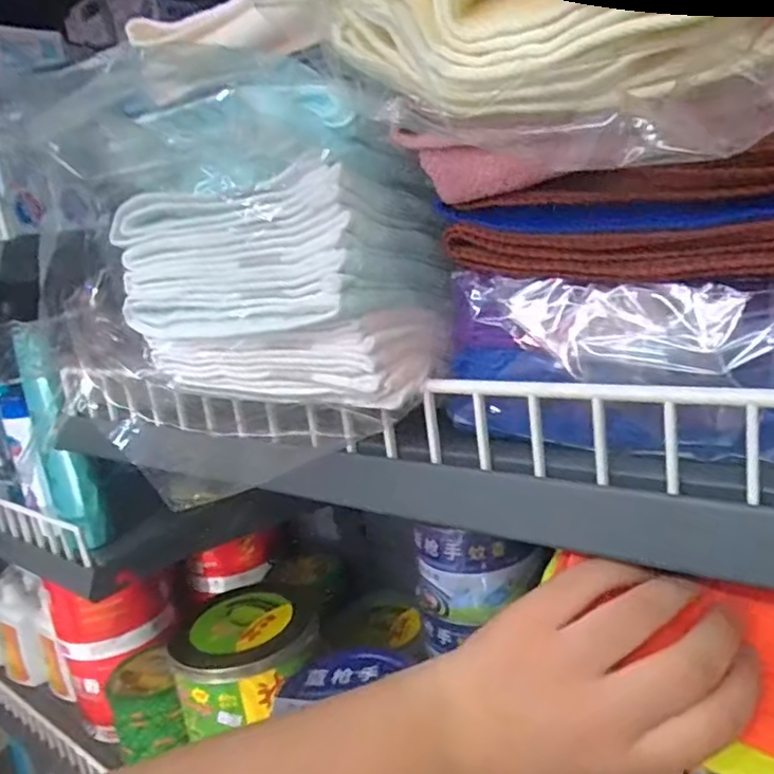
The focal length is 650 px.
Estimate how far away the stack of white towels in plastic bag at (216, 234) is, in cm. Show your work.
Opposite edges: (46, 273), (450, 273)
Actual size ≈ 22.1 cm
Apparent size = 450 - 46 = 404 px
Depth = focal length · actual size / apparent size = 650 · 22.1 / 404 = 35.6 cm
